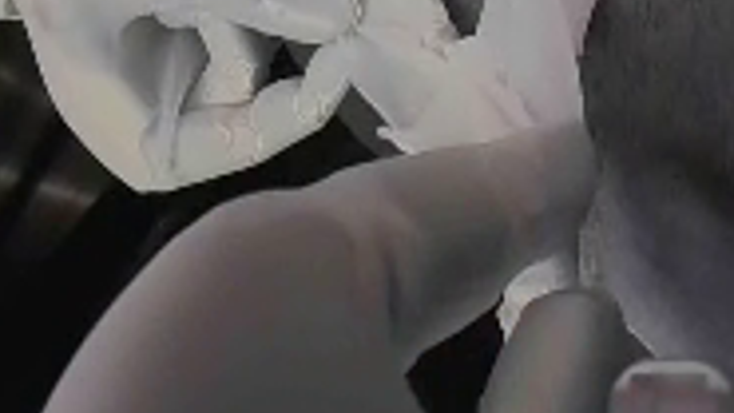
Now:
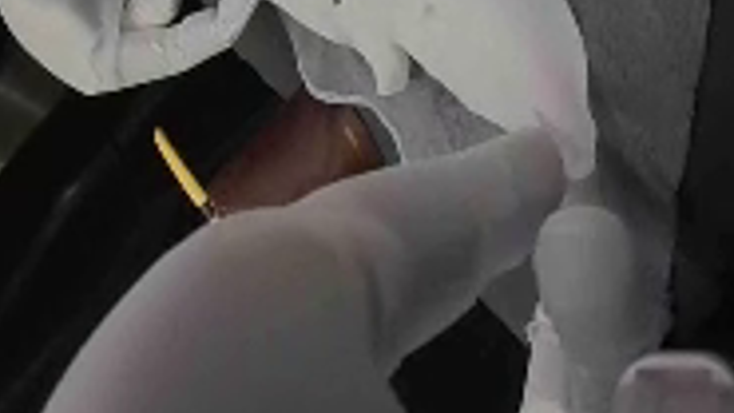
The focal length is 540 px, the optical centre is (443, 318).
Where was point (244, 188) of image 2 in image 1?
hidden
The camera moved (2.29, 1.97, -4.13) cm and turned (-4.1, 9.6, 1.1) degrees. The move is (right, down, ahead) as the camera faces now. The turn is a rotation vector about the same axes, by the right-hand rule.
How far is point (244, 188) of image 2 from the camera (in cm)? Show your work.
In image 1: hidden, so can't triangulate
Estimated depth ≈ 36.2 cm
